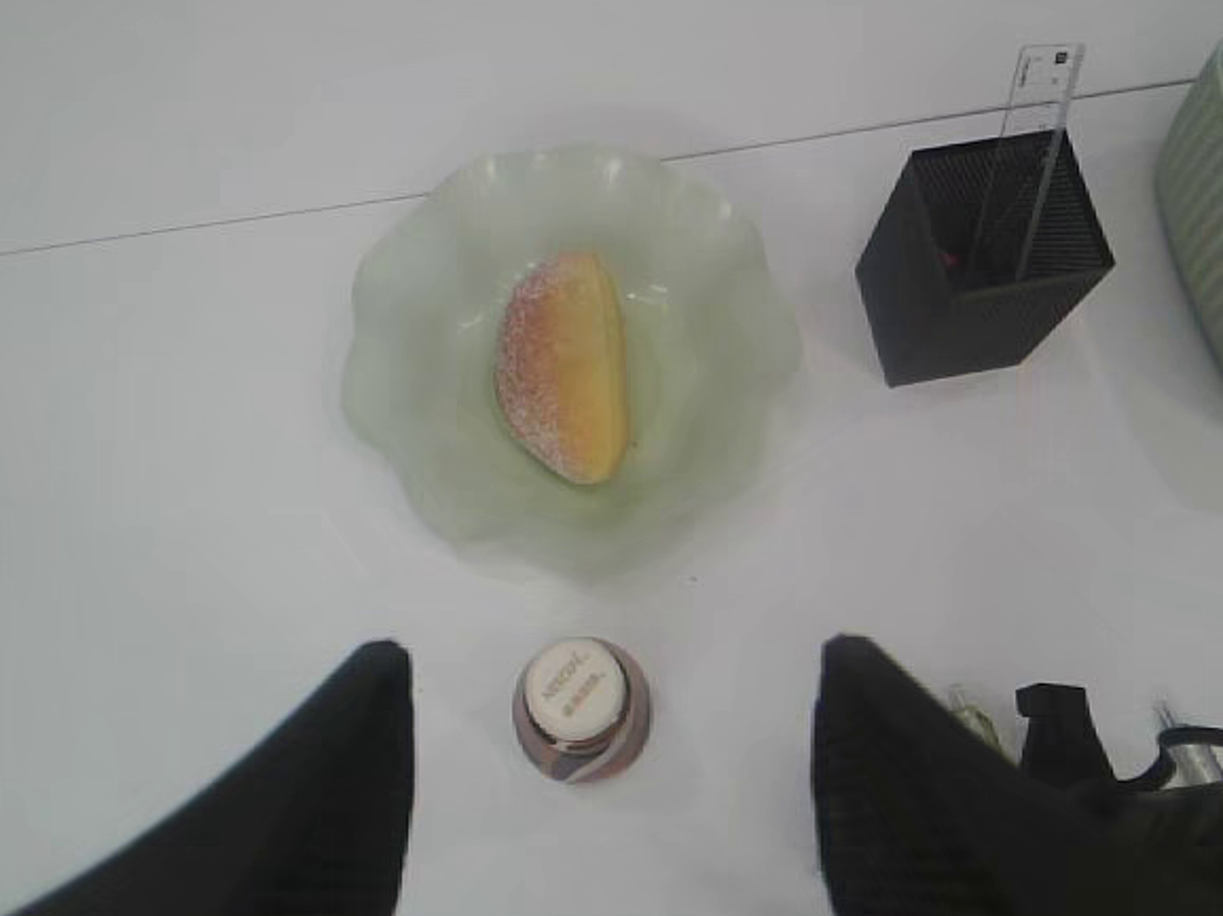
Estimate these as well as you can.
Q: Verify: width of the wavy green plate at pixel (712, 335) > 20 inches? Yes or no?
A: No
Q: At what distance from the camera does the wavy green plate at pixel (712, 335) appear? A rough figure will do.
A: About 21 inches
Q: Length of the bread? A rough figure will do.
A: About 4 inches
